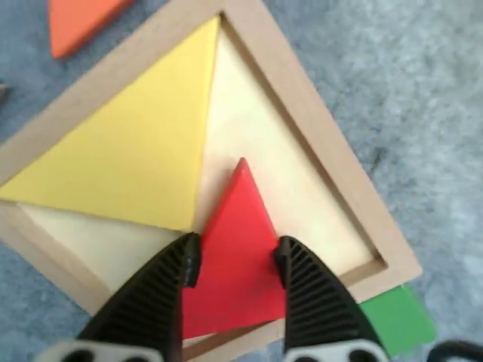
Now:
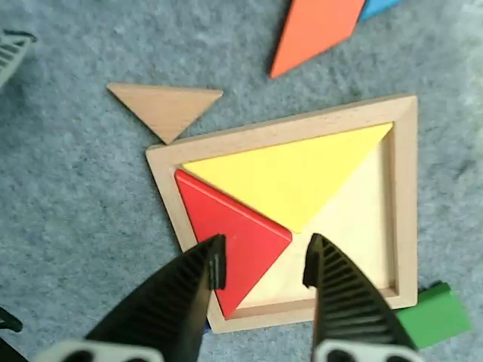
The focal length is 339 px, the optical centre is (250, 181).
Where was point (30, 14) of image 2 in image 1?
out of view
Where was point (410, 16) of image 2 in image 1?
out of view
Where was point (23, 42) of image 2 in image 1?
out of view
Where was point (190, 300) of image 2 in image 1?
on the gripper
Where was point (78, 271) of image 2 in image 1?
out of view
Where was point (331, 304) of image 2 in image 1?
on the gripper
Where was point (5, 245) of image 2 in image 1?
out of view
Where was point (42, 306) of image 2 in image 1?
out of view
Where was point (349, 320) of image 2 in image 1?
on the gripper
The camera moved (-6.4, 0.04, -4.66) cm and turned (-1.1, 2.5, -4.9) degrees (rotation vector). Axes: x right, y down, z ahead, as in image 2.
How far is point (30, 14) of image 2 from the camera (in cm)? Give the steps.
Match in image 1: out of view, so can't triangulate
Depth ≈ 13.5 cm
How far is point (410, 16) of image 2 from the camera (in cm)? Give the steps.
Match in image 1: out of view, so can't triangulate
Depth ≈ 13.4 cm
